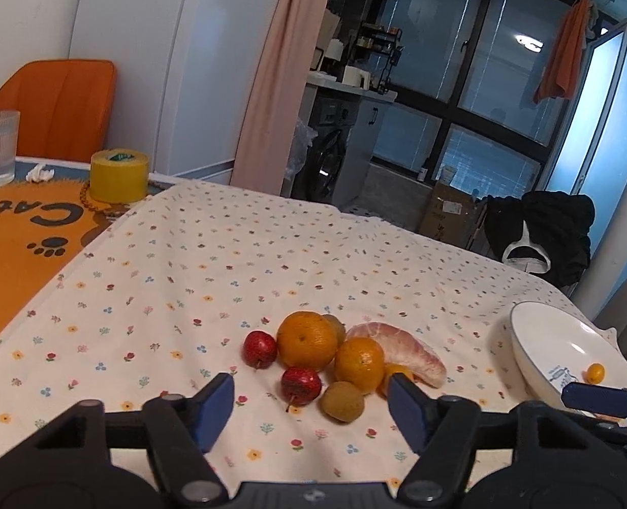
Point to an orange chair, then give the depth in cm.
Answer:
(58, 104), 82.3 cm

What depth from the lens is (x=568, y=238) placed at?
1.078 m

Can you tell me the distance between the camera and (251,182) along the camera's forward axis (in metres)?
1.279

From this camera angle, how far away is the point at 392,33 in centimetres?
243.8

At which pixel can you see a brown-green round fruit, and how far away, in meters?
(342, 401), 0.221 meters

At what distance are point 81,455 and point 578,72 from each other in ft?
7.781

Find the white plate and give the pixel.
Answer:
(551, 338)

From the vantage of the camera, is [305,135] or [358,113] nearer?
[305,135]

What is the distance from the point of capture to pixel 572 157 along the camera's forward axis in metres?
1.842

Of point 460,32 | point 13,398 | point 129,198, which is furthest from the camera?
point 460,32

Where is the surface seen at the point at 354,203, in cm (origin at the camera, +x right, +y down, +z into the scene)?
(32.2, -39.7, 293.9)

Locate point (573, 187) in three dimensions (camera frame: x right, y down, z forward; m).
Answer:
(1.383, -0.393, 1.659)

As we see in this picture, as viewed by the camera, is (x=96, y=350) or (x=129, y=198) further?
(x=129, y=198)

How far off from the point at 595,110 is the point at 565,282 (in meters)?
1.339

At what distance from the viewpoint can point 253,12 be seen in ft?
3.056

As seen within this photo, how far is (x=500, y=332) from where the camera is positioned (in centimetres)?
37.6

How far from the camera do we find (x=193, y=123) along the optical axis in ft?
3.088

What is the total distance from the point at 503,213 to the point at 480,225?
0.122m

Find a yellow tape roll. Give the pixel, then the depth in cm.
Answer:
[120,175], 40.8 cm

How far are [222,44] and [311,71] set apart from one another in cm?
78.9

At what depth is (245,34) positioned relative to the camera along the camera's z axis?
95.4cm

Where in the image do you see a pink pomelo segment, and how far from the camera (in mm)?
(406, 353), 287 mm
